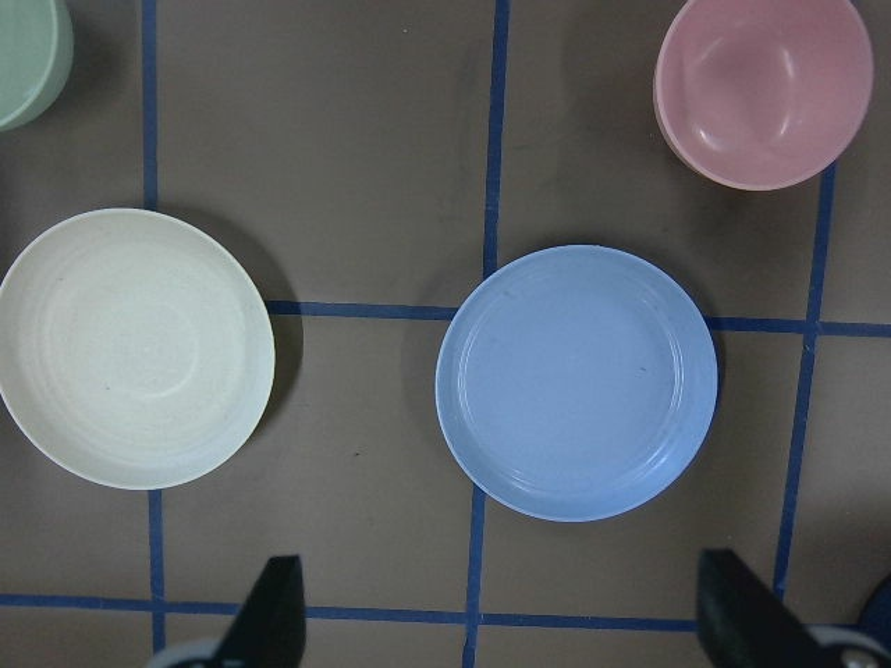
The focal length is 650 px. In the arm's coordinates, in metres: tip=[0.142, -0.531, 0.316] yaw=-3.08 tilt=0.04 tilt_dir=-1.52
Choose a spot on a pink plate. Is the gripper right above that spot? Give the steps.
Pink plate: pixel (762, 86)
Spot straight below the gripper: (466, 380)
Error right in the picture ≈ 0.207 m
Error up in the picture ≈ 0.202 m
Picture right, in the arm's axes = (cos(yaw), sin(yaw)) = (cos(-3.08), sin(-3.08)) = (-0.998, -0.062)
Picture up, in the arm's axes = (-sin(yaw), cos(yaw)) = (0.062, -0.998)
Move = error right · picture right + error up · picture up = 0.207 · (-0.998, -0.062) + 0.202 · (0.062, -0.998) = (-0.194, -0.214) m
Goal = tip + move = (0.142, -0.531) + (-0.194, -0.214) = (-0.052, -0.745) m
Length of the move = √((-0.194)² + (-0.214)²) = 0.289 m
Lined up (within 0.02 m)? 0.289 ≥ 0.02, so no
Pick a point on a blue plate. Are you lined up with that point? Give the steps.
Blue plate: pixel (577, 369)
Spot straight below the gripper: (466, 380)
Error right in the picture ≈ 0.083 m
Error up in the picture ≈ 0.006 m
Picture right, in the arm's axes = (cos(yaw), sin(yaw)) = (cos(-3.08), sin(-3.08)) = (-0.998, -0.062)
Picture up, in the arm's axes = (-sin(yaw), cos(yaw)) = (0.062, -0.998)
Move = error right · picture right + error up · picture up = 0.083 · (-0.998, -0.062) + 0.006 · (0.062, -0.998) = (-0.082, -0.011) m
Goal = tip + move = (0.142, -0.531) + (-0.082, -0.011) = (0.060, -0.542) m
Length of the move = √((-0.082)² + (-0.011)²) = 0.083 m
Lined up (within 0.02 m)? 0.083 ≥ 0.02, so no
